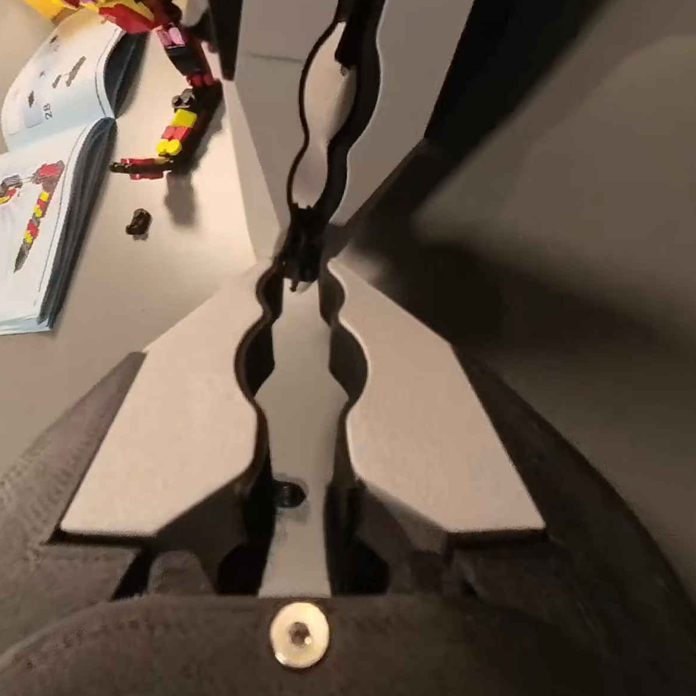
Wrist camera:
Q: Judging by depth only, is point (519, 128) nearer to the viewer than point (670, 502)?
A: No
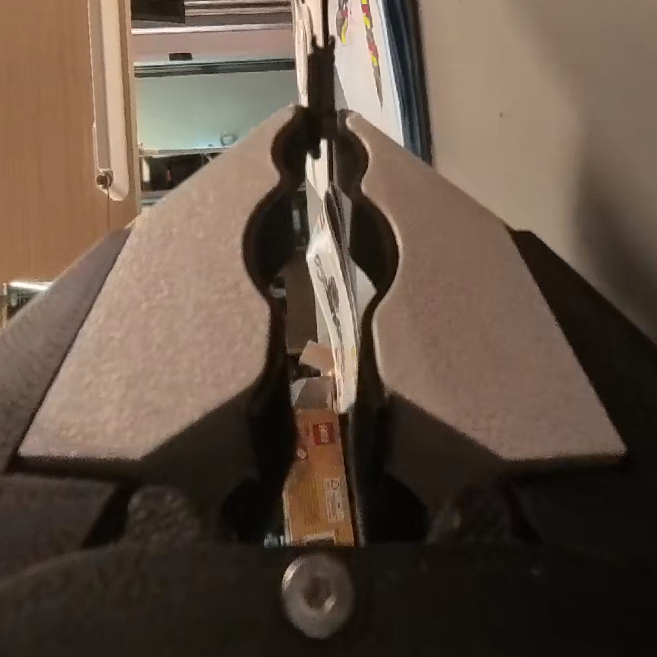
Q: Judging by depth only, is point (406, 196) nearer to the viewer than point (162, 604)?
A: No
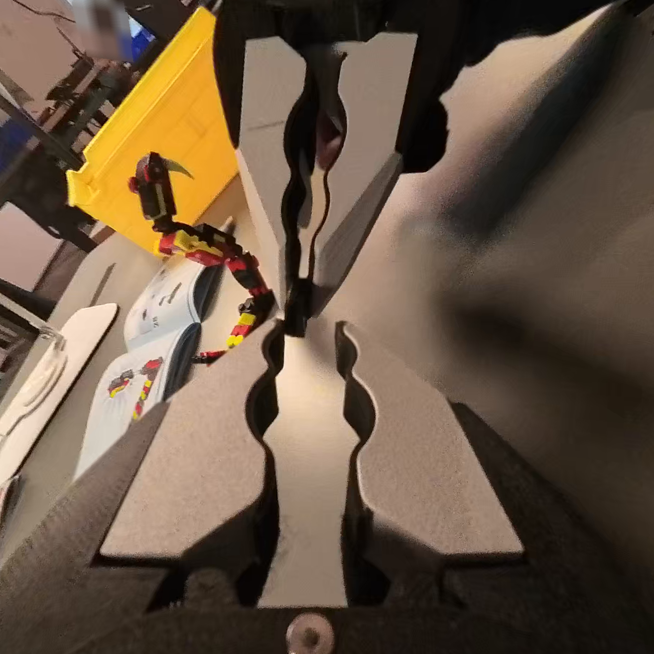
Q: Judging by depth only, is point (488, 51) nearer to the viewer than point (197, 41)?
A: Yes
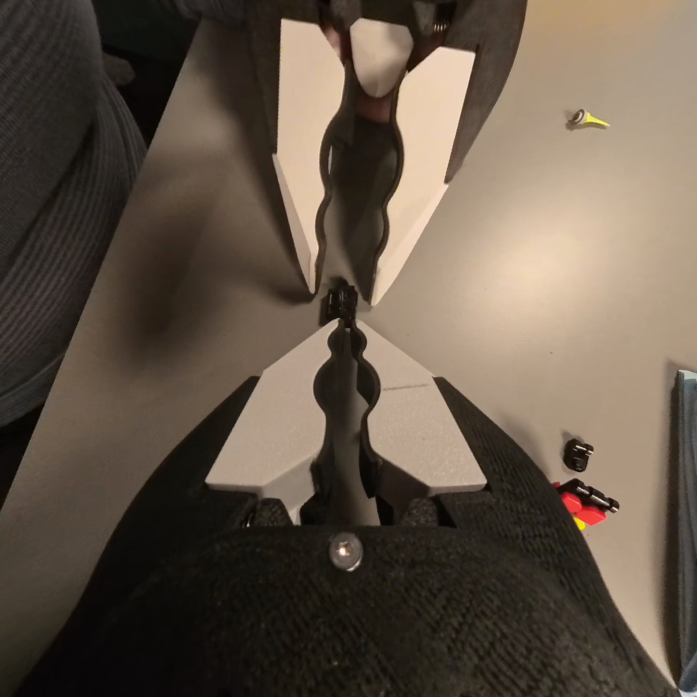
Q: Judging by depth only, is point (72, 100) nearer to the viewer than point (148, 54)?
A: Yes
